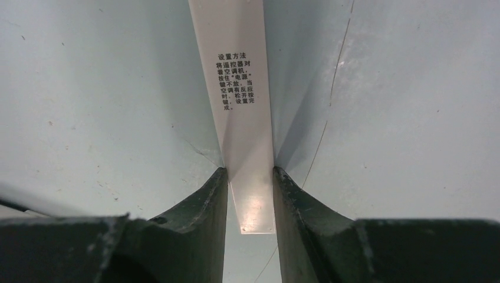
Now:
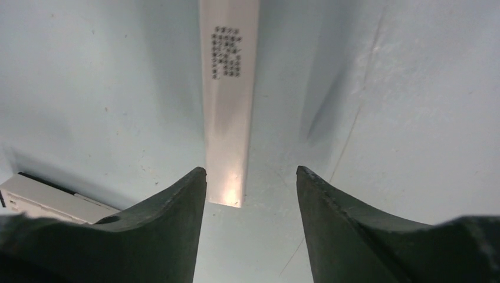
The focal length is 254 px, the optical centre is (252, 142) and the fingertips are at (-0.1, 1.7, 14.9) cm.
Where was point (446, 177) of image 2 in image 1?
[415, 192]
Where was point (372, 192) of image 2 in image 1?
[342, 206]
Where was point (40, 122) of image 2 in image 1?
out of view
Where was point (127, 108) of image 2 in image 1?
[75, 122]
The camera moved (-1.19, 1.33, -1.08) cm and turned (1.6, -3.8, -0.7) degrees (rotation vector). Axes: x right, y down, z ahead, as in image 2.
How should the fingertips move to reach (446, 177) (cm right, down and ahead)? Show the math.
Same point in image 1: (415, 192)
Lens distortion: small
Without the rotation = (415, 192) rotated by (-1.6, 3.8, 0.7) degrees = (440, 204)
Parallax in y = 204 - 177 = 27 px
Pixels from centre = 204 - 142 = 62 px
Depth = (focal length * move down - pixels from centre * move ahead) / parallax = (254 * 1.33 - 62 * (-1.08)) / 27 = (337.82 - (-66.96)) / 27 = 404.78 / 27 = 15.0 cm
Right of the camera = (x - centre x) * depth / focal length = (446 - 252) * 15.0 / 254 = 11.5 cm
Down from the camera = (y - centre y) * depth / focal length = (177 - 142) * 15.0 / 254 = 2.1 cm
Offset = (right, down, depth) - fingertips = (11.5, 2.1, 15.0) - (-0.1, 1.7, 14.9) = (11.6, 0.4, 0.1) cm
Between the fingers? no
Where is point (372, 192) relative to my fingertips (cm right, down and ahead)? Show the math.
Same point in image 1: (342, 206)
Lens distortion: small
Without the rotation = (342, 206) rotated by (-1.6, 3.8, 0.7) degrees = (361, 217)
Parallax in y = 217 - 192 = 25 px
Pixels from centre = 217 - 142 = 75 px
Depth = (focal length * move down - pixels from centre * move ahead) / parallax = (254 * 1.33 - 75 * (-1.08)) / 25 = (337.82 - (-81)) / 25 = 418.82 / 25 = 16.8 cm
Right of the camera = (x - centre x) * depth / focal length = (372 - 252) * 16.8 / 254 = 7.9 cm
Down from the camera = (y - centre y) * depth / focal length = (192 - 142) * 16.8 / 254 = 3.3 cm
Offset = (right, down, depth) - fingertips = (7.9, 3.3, 16.8) - (-0.1, 1.7, 14.9) = (8.0, 1.6, 1.9) cm
Between the fingers? no
